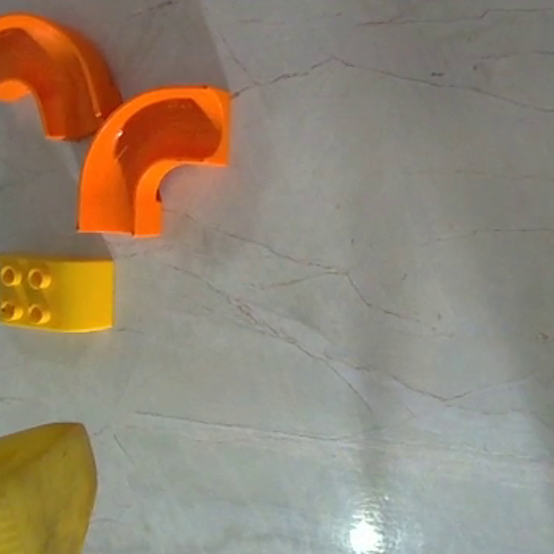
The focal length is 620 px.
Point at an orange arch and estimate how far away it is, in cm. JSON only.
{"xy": [173, 127], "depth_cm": 26.5}
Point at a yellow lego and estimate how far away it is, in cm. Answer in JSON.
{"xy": [43, 293], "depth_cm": 27.9}
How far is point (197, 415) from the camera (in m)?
0.28
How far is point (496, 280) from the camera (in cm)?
23.2
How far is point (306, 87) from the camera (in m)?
0.26
